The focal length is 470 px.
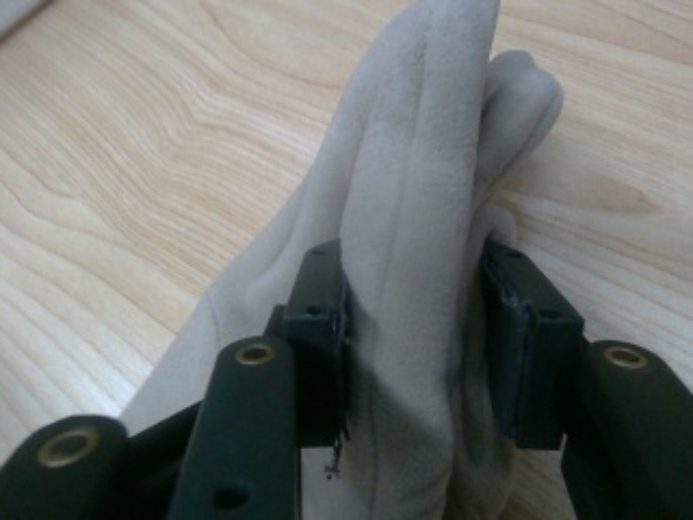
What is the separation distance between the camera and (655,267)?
0.380ft

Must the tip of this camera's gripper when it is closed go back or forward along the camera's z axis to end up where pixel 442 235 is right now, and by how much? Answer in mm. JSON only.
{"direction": "back", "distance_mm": 33}

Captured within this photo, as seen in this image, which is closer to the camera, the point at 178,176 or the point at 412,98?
the point at 412,98

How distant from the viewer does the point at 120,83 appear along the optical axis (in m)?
0.190

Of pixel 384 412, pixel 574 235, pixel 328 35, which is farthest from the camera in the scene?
pixel 328 35

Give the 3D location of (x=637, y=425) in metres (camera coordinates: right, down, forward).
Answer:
(0.034, 0.019, 0.053)

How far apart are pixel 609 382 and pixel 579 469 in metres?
0.015

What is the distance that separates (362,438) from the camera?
0.082 meters

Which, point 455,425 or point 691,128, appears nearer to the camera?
point 455,425

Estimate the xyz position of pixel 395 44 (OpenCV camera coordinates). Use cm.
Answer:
(0.9, -3.9, 8.5)

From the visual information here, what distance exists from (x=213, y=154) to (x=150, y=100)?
4.2 centimetres

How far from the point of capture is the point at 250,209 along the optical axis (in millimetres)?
151

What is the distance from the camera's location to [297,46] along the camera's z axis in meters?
0.178

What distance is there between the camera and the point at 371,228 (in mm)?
84

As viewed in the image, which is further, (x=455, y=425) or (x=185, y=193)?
(x=185, y=193)

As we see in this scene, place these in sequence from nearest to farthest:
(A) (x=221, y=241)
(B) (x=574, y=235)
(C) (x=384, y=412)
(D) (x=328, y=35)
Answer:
(C) (x=384, y=412) < (B) (x=574, y=235) < (A) (x=221, y=241) < (D) (x=328, y=35)

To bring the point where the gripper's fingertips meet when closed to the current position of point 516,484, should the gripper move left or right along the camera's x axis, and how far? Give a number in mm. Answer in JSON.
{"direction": "right", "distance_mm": 18}

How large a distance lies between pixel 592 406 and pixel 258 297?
0.266 feet

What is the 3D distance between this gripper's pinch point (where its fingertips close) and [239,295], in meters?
0.043

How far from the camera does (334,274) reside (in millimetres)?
87

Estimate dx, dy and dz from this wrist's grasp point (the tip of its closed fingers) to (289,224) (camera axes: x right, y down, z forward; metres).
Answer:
(-0.029, -0.016, 0.020)

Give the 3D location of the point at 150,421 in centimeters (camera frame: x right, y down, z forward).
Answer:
(-4.5, 3.7, 10.9)

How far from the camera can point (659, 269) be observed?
11.5cm

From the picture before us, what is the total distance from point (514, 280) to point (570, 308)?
0.44 inches

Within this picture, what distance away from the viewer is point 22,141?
18.7 centimetres

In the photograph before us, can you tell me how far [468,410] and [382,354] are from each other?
0.023 meters

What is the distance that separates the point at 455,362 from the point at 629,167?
0.086 metres
